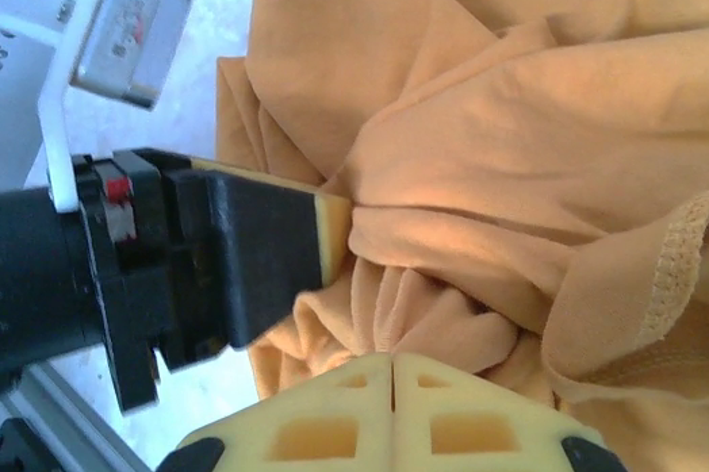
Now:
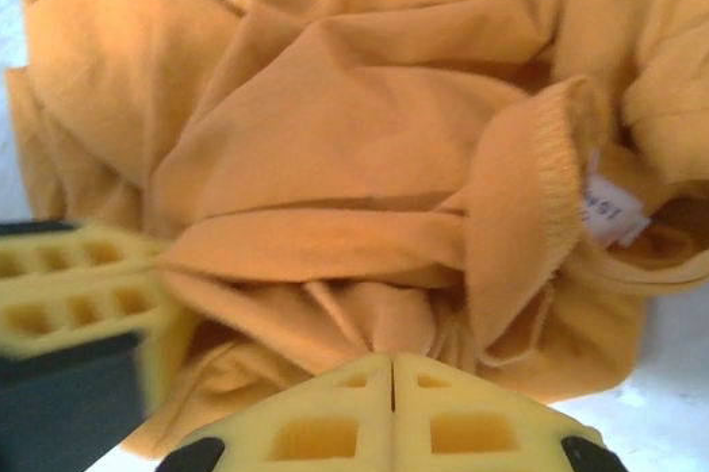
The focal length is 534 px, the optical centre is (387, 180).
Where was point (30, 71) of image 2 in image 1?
[248, 64]
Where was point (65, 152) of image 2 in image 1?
[277, 155]
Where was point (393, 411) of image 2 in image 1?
on the gripper
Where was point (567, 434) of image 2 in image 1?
on the gripper
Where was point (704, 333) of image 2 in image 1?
out of view
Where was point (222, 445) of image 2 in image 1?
on the gripper
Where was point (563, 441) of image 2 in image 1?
on the gripper
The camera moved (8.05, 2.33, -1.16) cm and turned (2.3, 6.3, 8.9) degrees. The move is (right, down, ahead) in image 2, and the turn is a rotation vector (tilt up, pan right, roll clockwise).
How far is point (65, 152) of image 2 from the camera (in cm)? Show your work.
Match in image 1: (277, 155)
Lens distortion: small
Corrected for the turn = (277, 155) rotated by (-2.3, -6.3, -8.9) degrees = (213, 198)
Disparity in x = 213 - 65 = 148 px
Pixels from centre = 213 - 387 = -174 px
Depth = (focal length · move right - pixels from centre · move ahead) / disparity = (534 · 8.05 - (-174) · (-1.16)) / 148 = (4298.7 - 201.84) / 148 = 4096.86 / 148 = 27.7 cm
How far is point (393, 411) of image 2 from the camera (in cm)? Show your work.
Match in image 1: it moves with the camera, so can't triangulate
Depth ≈ 6.9 cm
